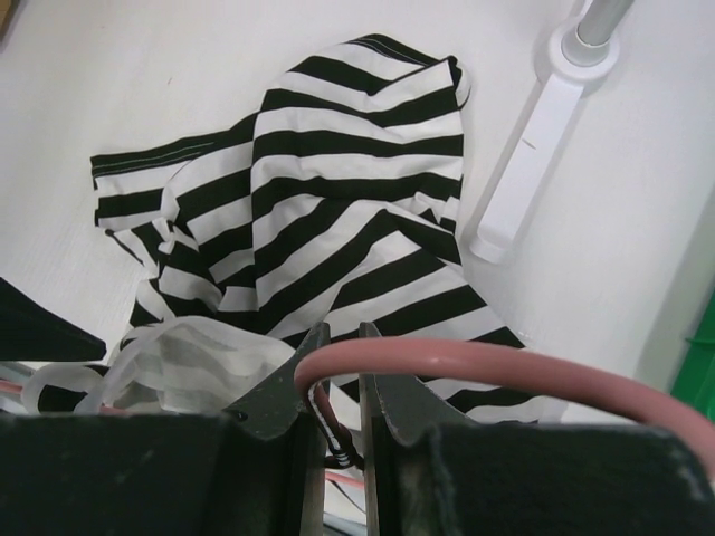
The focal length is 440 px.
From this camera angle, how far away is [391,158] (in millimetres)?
339

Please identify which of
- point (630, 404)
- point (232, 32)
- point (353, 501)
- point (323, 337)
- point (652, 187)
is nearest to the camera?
point (630, 404)

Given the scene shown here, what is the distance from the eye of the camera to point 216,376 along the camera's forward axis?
25.9cm

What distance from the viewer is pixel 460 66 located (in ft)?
1.213

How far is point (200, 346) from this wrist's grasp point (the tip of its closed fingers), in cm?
13.4

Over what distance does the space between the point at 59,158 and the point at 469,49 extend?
1.222 feet

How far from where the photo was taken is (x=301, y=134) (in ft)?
1.070

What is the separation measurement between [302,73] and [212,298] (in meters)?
0.188

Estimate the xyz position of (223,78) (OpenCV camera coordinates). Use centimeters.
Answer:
(-11.8, -17.1, 38.4)

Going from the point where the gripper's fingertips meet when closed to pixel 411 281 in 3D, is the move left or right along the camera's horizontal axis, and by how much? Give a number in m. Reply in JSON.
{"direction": "right", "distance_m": 0.041}

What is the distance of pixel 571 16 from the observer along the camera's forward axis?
14.65 inches

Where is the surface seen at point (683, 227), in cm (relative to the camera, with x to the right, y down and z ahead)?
(26.0, -3.6, 34.6)

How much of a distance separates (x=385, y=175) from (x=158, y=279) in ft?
0.624

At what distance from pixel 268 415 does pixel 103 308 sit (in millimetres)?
352

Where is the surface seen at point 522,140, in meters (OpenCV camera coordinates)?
(0.130, -0.104, 0.343)

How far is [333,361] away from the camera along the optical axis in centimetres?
7.8

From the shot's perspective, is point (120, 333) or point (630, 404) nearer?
point (630, 404)

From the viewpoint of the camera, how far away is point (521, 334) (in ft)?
1.127

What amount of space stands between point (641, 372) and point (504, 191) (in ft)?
0.576

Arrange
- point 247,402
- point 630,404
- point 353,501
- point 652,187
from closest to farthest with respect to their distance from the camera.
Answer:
point 630,404 < point 247,402 < point 353,501 < point 652,187

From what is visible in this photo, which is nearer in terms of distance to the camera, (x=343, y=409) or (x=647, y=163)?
(x=343, y=409)

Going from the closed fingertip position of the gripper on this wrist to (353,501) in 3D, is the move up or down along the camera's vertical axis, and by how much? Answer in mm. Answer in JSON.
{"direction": "down", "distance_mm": 155}

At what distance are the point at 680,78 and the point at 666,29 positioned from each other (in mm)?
45

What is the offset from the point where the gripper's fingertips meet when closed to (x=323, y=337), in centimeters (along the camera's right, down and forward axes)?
(-0.6, -0.1, -2.2)

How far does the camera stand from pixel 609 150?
35.7 cm

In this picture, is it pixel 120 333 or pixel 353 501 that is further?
pixel 120 333

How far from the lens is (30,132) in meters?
0.390
